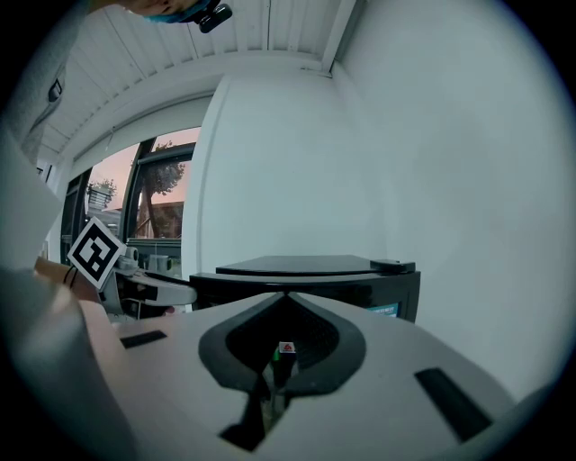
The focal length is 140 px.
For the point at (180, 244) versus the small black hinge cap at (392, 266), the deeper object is the point at (180, 244).
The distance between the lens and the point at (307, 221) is 66.2 cm.
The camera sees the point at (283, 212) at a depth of 66.0 cm.
